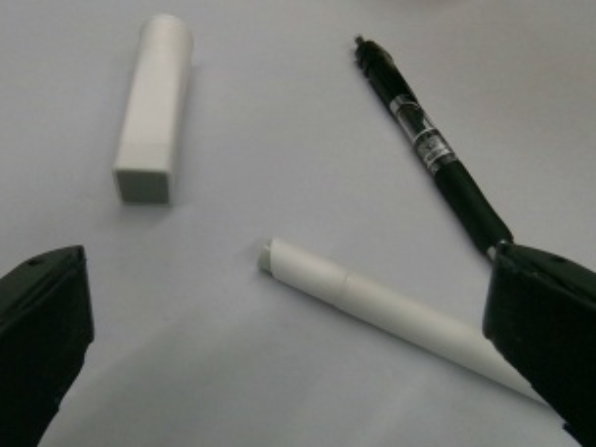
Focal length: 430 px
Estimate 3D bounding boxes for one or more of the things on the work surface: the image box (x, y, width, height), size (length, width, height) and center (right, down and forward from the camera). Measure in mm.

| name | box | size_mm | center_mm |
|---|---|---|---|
| white rectangular stick | [114, 14, 78, 190] | [85, 22, 24] | [-55, -47, 165] |

